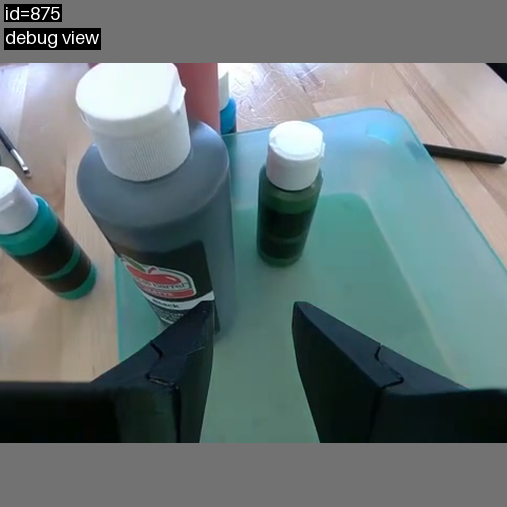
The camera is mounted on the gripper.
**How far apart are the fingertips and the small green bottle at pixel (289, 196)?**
approx. 0.09 m

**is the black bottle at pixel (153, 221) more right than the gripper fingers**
no

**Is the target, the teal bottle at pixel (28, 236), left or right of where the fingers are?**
left

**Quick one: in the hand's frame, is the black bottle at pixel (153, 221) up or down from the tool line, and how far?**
0.03 m up

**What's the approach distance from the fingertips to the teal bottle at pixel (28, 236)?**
approx. 0.07 m

